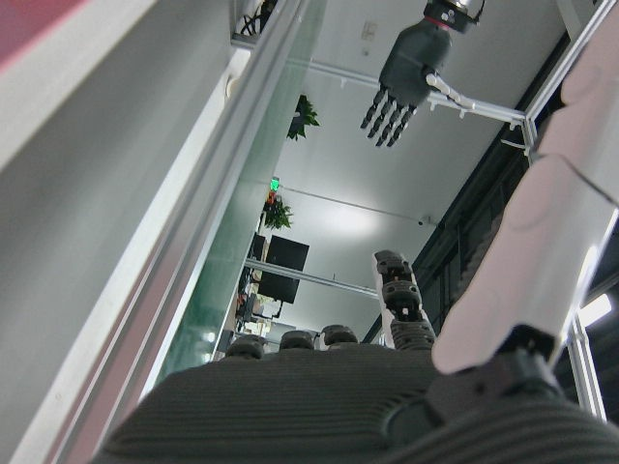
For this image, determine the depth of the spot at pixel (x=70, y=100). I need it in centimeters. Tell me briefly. The estimated depth of the spot at pixel (x=70, y=100) from the camera is 49.0 cm.
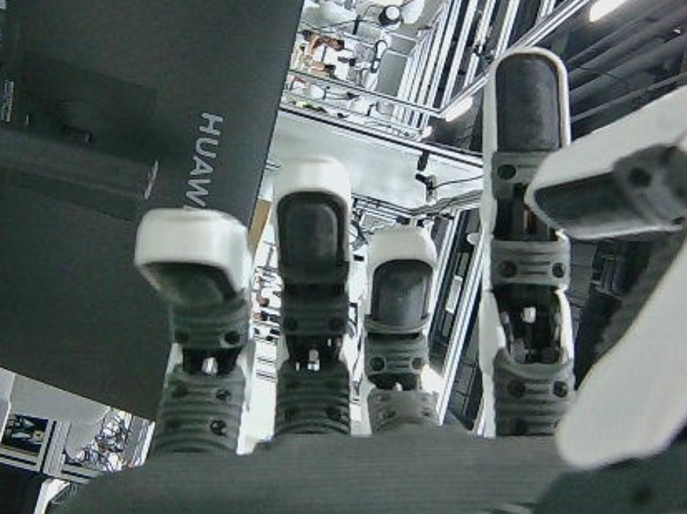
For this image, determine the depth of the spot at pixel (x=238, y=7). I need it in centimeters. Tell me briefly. The estimated depth of the spot at pixel (x=238, y=7) from the camera is 60.8 cm.
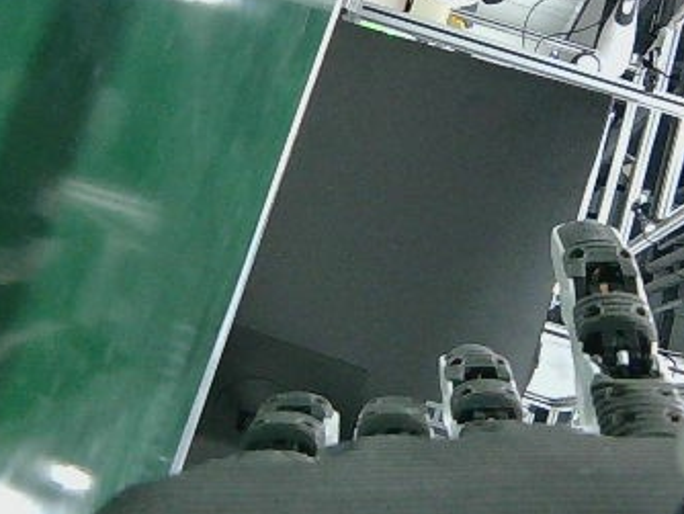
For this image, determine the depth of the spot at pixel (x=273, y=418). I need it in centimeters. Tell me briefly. The estimated depth of the spot at pixel (x=273, y=418) from the camera is 17.0 cm.
